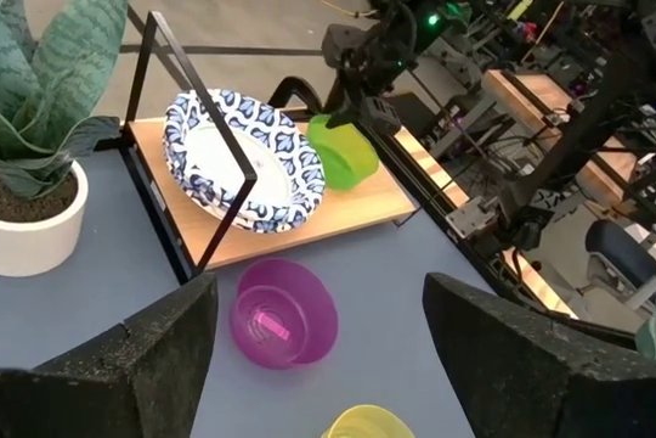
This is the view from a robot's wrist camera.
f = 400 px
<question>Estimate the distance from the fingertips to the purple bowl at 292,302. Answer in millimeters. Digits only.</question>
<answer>355</answer>
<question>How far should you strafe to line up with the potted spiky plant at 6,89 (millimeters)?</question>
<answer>193 left</answer>
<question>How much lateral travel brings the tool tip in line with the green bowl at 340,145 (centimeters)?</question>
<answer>6.1 right</answer>
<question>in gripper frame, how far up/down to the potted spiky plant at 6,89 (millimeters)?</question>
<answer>50 up</answer>
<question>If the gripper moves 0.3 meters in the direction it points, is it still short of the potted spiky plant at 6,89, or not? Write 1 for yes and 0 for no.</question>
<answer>0</answer>
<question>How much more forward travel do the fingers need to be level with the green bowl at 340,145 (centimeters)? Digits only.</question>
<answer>44.2</answer>
